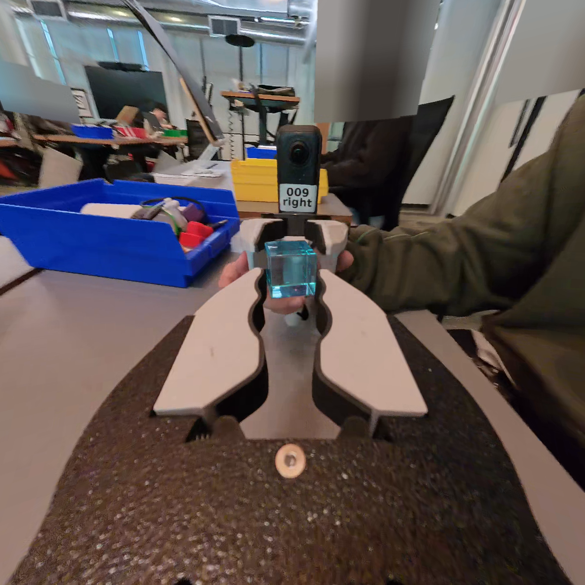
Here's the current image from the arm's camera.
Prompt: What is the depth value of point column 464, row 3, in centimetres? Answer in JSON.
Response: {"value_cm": 271.9}

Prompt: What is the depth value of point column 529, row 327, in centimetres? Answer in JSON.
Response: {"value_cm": 28.0}

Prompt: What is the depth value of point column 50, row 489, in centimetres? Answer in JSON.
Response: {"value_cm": 15.9}

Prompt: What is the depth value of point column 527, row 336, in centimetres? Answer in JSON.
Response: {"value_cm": 27.3}

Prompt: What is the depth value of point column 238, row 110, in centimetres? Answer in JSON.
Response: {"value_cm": 270.5}

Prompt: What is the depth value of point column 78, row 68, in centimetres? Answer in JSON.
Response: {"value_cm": 476.9}

